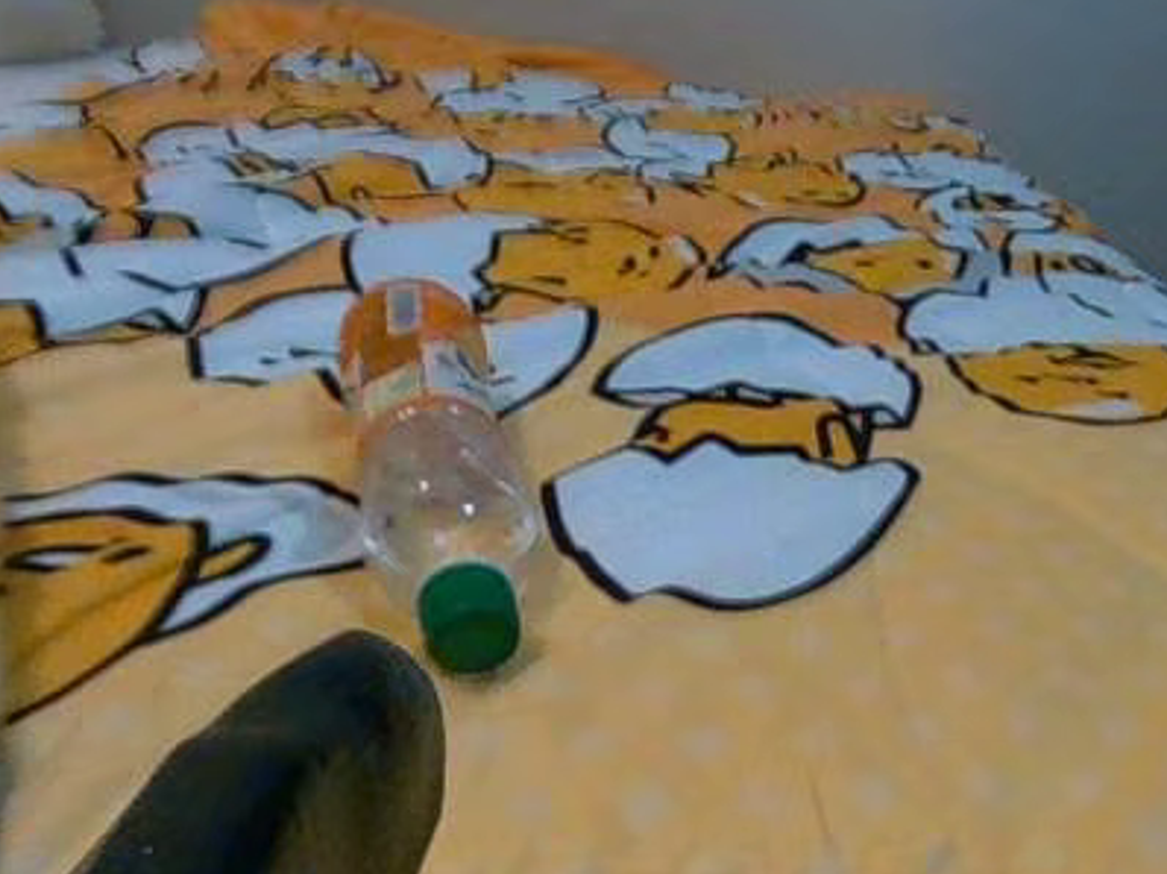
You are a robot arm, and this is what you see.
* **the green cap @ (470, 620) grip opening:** 2.5 centimeters
